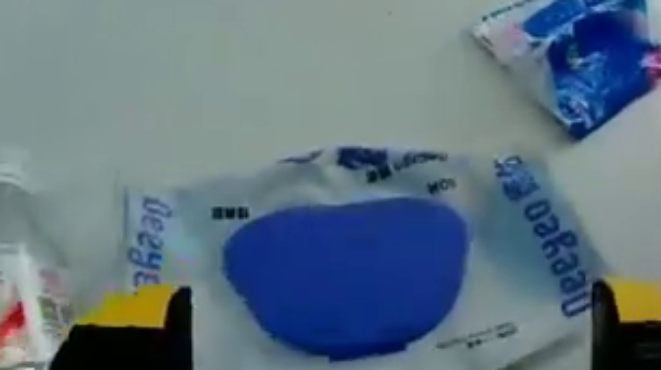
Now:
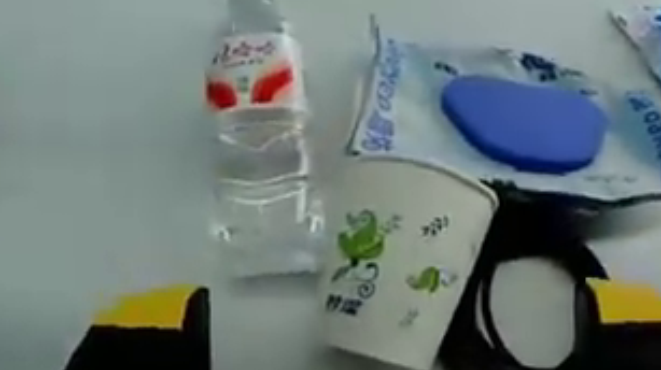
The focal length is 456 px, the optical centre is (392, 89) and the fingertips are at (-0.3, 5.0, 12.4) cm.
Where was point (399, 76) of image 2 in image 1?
[163, 253]
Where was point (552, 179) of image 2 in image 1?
[384, 366]
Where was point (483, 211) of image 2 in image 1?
out of view
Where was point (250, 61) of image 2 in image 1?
out of view
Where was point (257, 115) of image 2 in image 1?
out of view
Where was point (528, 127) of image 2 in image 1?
[349, 285]
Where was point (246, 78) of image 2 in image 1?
out of view
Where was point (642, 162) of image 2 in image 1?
[527, 291]
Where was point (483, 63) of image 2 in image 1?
[282, 187]
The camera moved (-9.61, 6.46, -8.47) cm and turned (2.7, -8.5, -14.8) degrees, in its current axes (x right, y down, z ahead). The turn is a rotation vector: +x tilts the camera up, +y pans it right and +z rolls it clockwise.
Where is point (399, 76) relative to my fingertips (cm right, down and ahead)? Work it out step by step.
Match in image 1: (163, 253)
Lens distortion: too large to triangulate
Depth ≈ 27.3 cm
Right of the camera = (x − centre x) × depth ÷ focal length = (399 − 392) × 27.3 ÷ 456 = 0.4 cm
Down from the camera = (y − centre y) × depth ÷ focal length = (76 − 89) × 27.3 ÷ 456 = -0.8 cm
From the fingertips = (right, down, depth) − fingertips = (0.4, -0.8, 27.3) − (-0.3, 5.0, 12.4) = (0.7, -5.8, 14.9) cm
Between the fingers? no
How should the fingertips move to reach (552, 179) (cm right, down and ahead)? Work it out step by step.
Match in image 1: (384, 366)
Lens distortion: too large to triangulate
Depth ≈ 23.5 cm
Right of the camera ≈ 8.7 cm
Down from the camera ≈ 4.9 cm
From the fingertips = (right, down, depth) − fingertips = (8.7, 4.9, 23.5) − (-0.3, 5.0, 12.4) = (9.0, -0.1, 11.1) cm
Between the fingers? no
